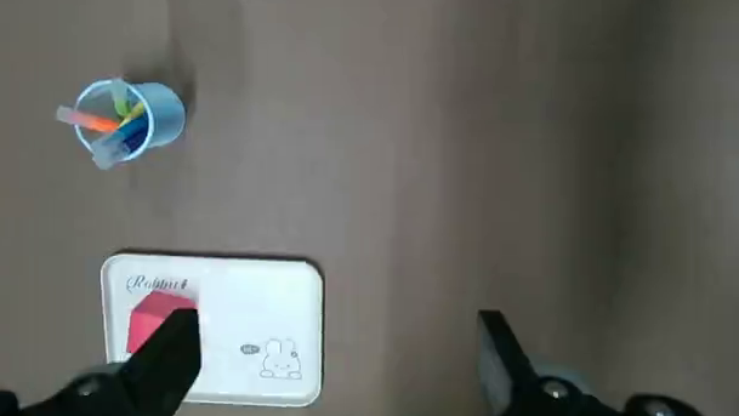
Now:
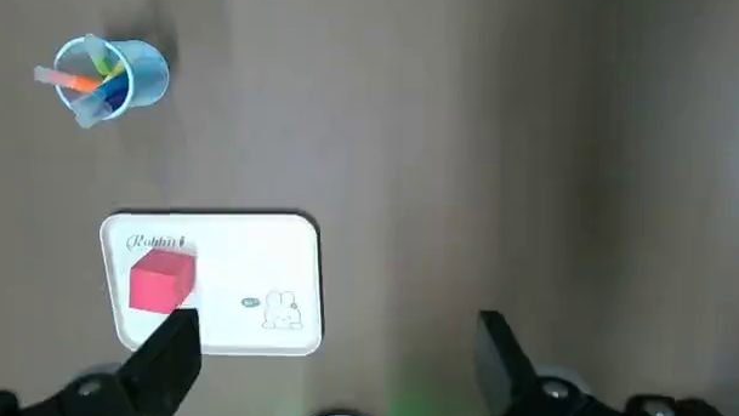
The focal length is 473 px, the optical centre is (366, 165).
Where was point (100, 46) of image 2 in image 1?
[122, 89]
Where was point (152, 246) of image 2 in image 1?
[153, 288]
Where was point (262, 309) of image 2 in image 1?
[261, 357]
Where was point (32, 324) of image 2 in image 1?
[18, 365]
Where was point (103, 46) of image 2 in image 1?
[126, 89]
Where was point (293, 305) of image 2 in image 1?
[293, 353]
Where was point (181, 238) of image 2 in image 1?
[183, 281]
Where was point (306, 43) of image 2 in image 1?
[323, 93]
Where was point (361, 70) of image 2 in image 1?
[375, 122]
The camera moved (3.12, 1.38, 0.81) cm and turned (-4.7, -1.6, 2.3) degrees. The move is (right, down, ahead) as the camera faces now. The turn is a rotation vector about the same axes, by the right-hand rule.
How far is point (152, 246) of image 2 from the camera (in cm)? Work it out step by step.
Same point in image 1: (153, 288)
Lens distortion: small
With the camera's turn undone = (153, 288) rotated by (4.7, 1.6, -2.3) degrees = (177, 254)
Parallax in x = 177 − 152 = 25 px
Pixels from centre = 177 − 366 = -189 px
Depth = (focal length × move right − pixels from centre × move ahead) / parallax = (473 × 3.12 − (-189) × 0.81) / 25 = (1475.76 − (-153.09)) / 25 = 1628.85 / 25 = 65.2 cm
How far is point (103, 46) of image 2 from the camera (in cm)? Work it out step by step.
Same point in image 1: (126, 89)
Lens distortion: small
With the camera's turn undone = (126, 89) rotated by (4.7, 1.6, -2.3) degrees = (135, 59)
Parallax in x = 135 − 103 = 32 px
Pixels from centre = 135 − 366 = -231 px
Depth = (focal length × move right − pixels from centre × move ahead) / parallax = (473 × 3.12 − (-231) × 0.81) / 32 = (1475.76 − (-187.11)) / 32 = 1662.87 / 32 = 52.0 cm
